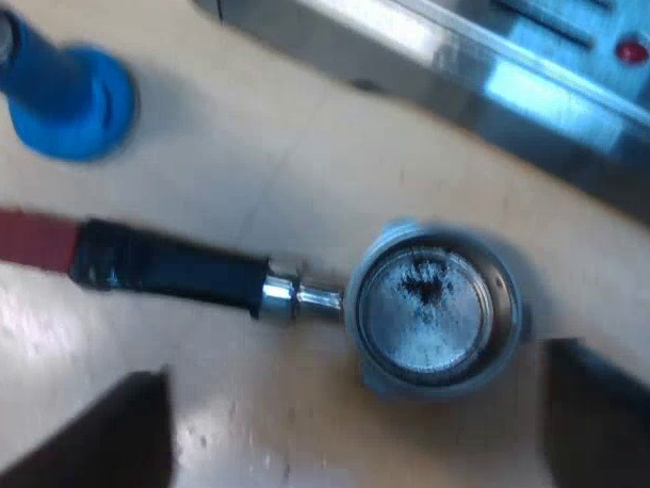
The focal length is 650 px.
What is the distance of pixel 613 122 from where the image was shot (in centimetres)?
20.8

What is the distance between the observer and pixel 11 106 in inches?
10.34

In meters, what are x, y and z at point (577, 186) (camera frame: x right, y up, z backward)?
(0.094, 0.021, -0.242)

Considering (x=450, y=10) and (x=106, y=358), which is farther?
(x=106, y=358)

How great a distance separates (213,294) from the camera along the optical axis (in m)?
0.24

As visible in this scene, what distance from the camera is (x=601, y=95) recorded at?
0.681ft

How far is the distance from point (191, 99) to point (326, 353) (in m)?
0.12

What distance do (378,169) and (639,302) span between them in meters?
0.11

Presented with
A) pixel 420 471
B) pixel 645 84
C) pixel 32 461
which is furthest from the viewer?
pixel 420 471

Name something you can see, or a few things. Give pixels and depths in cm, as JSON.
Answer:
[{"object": "basket", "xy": [432, 311], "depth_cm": 24.2}, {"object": "tamper", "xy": [64, 93], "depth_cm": 24.1}]

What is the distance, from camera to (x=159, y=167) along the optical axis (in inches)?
10.62

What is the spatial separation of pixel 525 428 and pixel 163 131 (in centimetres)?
18.6

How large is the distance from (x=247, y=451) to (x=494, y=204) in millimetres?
137

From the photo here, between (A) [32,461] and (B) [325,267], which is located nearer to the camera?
(A) [32,461]

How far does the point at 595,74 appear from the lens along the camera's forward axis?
0.21m

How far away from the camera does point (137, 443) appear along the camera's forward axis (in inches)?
3.70

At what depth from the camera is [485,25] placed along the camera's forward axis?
213 mm

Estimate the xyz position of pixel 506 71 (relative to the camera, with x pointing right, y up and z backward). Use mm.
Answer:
(59, 56, -212)
